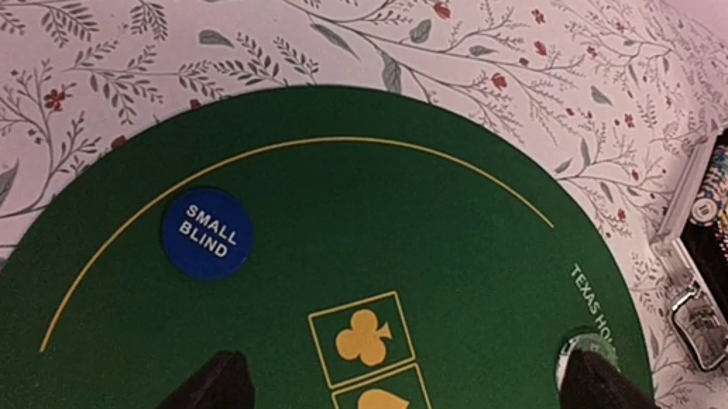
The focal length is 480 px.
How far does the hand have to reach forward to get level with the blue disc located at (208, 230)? I'd say 12.7 cm.
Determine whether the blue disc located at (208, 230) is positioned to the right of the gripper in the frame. no
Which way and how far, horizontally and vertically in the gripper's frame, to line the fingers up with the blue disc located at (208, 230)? Shift 10.4 cm to the left and 5.8 cm down.
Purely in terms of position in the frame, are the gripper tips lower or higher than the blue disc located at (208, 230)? In the frame, the gripper tips appear lower than the blue disc located at (208, 230).
